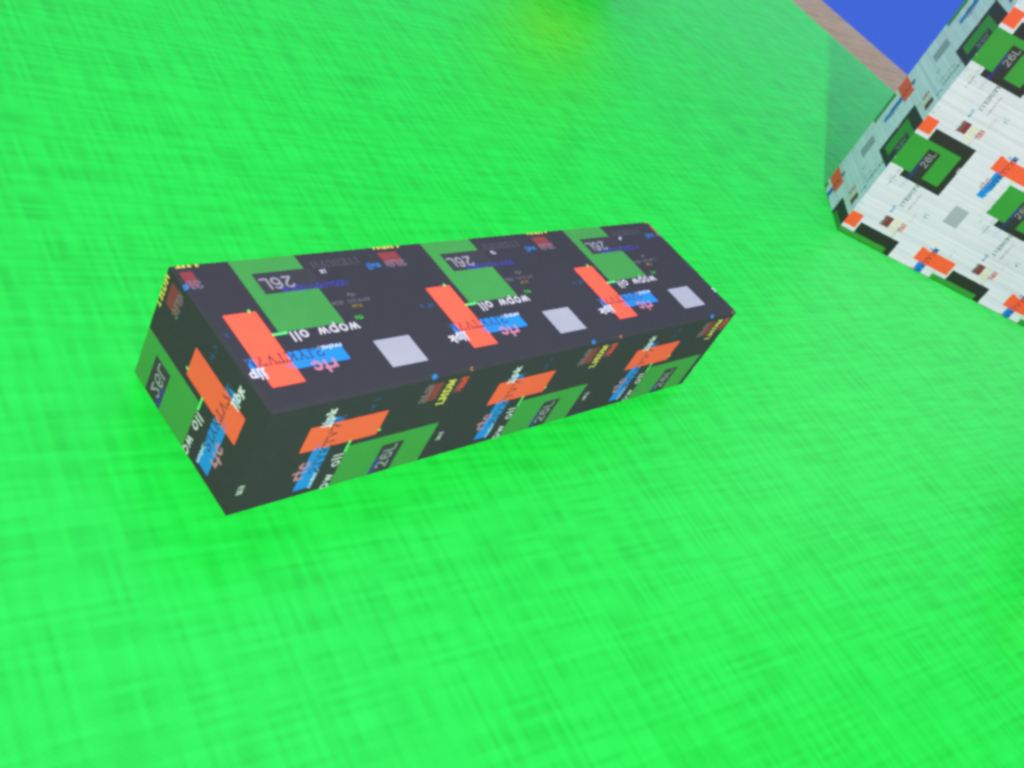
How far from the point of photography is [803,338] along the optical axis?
45.7cm

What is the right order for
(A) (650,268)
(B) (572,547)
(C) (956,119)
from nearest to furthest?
(B) (572,547)
(A) (650,268)
(C) (956,119)

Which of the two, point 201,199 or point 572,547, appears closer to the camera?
point 572,547

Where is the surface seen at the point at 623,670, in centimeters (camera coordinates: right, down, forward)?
(2.9, 7.4, 27.1)

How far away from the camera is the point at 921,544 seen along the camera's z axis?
38.0 centimetres

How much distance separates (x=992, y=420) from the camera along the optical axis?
19.08 inches

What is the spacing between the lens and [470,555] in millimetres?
276

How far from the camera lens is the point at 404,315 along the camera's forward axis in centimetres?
27.4

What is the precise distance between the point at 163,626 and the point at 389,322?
0.092 meters

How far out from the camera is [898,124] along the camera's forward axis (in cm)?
55.3

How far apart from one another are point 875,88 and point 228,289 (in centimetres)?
71.7

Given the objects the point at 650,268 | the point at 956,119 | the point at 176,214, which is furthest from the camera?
the point at 956,119

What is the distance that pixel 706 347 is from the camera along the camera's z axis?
0.370 meters

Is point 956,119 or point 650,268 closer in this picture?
point 650,268

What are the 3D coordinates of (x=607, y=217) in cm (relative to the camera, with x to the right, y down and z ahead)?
(4.1, -7.2, 45.5)

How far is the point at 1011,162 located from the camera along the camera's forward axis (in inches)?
21.12

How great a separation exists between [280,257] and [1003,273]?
17.65 inches

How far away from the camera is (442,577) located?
266 millimetres

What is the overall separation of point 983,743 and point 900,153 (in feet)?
1.060

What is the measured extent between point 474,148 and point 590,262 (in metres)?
0.128

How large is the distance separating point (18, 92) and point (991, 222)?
46.7 centimetres

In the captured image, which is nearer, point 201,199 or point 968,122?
point 201,199

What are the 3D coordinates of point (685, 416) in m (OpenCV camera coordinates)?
(0.061, 0.011, 0.370)
